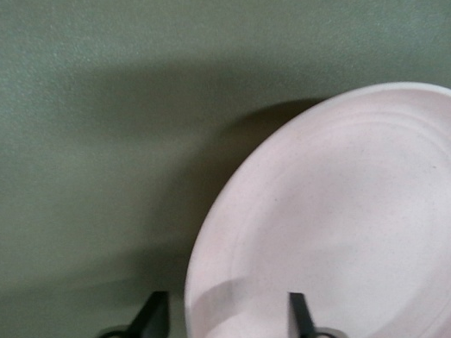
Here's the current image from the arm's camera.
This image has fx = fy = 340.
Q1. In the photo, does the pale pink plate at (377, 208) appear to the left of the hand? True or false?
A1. false

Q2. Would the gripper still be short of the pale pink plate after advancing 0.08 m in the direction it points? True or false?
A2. false

